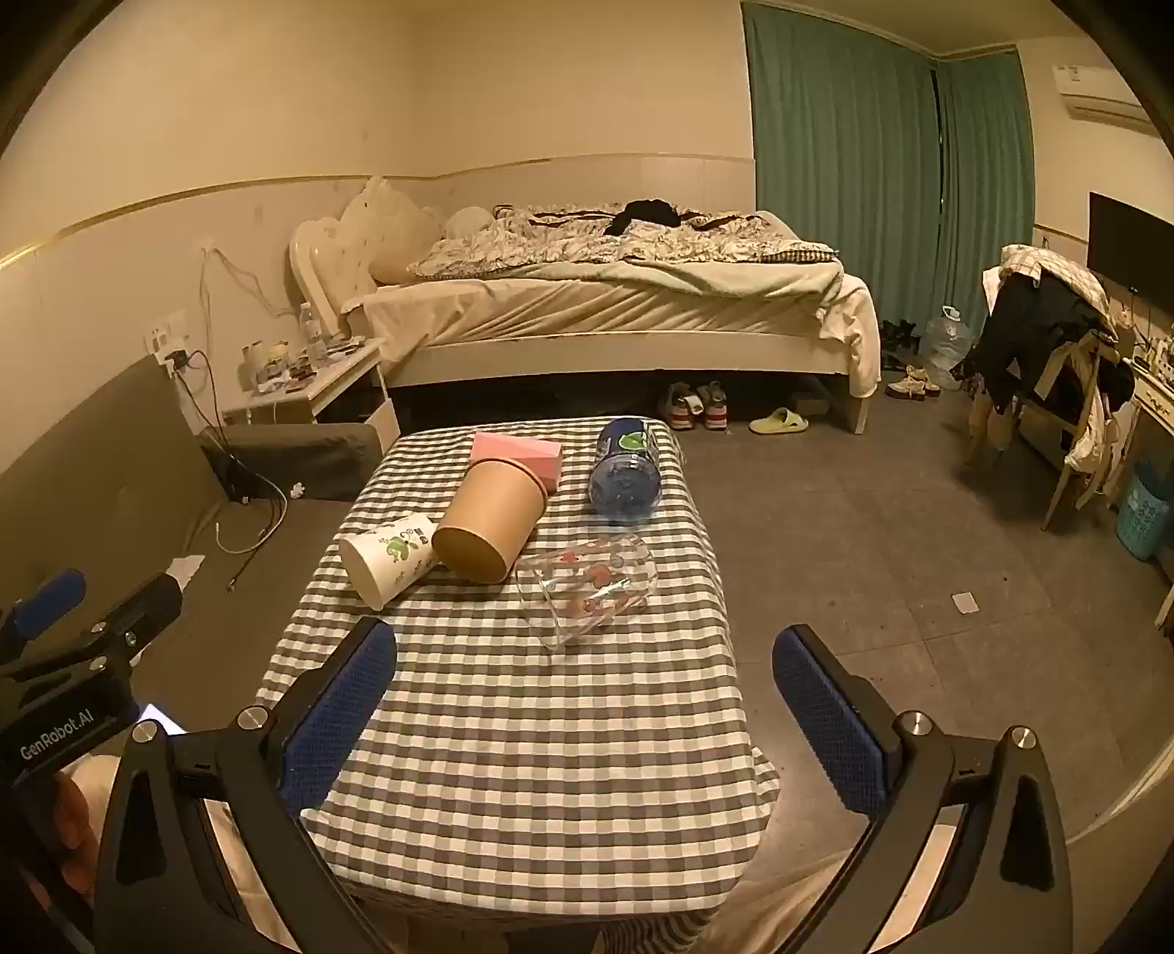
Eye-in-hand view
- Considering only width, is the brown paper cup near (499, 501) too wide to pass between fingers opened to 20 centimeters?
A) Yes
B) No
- B
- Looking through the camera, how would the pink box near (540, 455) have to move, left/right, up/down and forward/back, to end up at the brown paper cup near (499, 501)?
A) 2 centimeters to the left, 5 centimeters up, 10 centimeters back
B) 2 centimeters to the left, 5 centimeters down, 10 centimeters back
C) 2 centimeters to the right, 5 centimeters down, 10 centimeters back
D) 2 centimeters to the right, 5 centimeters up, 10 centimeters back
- B
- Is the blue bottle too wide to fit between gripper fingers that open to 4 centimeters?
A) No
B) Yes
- B
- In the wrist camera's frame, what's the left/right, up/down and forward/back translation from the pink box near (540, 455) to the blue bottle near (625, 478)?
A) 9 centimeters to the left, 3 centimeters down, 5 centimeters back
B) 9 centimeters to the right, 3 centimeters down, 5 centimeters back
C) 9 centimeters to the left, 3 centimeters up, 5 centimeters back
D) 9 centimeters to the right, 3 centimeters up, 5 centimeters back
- B
